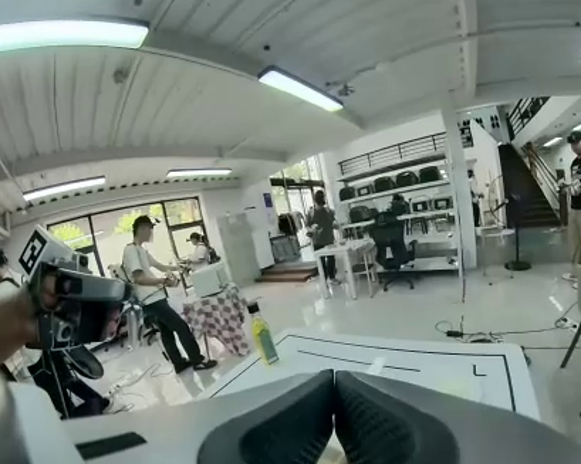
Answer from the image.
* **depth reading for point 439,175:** 2.8 meters
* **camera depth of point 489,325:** 1.4 meters
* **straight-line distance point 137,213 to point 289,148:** 3.8 meters
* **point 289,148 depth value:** 4.8 meters
